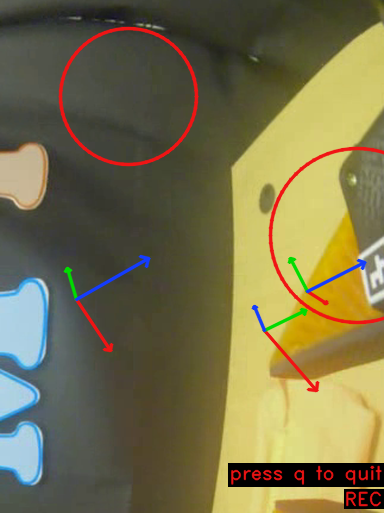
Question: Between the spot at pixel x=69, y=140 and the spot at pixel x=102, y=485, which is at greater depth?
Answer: the spot at pixel x=69, y=140

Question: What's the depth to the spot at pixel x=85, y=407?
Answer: 0.555 metres

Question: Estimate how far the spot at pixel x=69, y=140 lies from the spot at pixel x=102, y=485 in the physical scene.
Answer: 0.633 metres

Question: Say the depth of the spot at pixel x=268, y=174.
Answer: 0.618 metres

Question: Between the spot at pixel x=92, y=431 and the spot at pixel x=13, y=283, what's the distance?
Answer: 0.291 metres

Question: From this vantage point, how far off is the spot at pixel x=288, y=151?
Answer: 0.565 metres

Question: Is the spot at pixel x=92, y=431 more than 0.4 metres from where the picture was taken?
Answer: yes

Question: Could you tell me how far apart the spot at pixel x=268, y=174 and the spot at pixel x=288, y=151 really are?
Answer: 0.067 metres

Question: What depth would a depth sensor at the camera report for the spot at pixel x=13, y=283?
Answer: 0.569 metres

